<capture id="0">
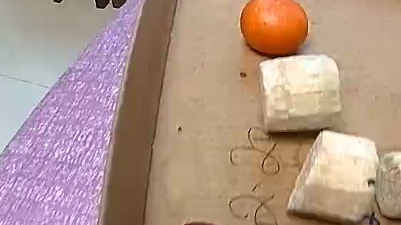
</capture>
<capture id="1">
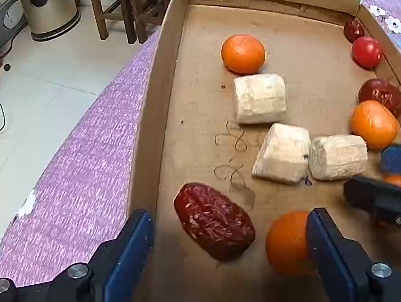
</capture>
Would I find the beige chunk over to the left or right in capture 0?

right

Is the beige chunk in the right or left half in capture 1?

right

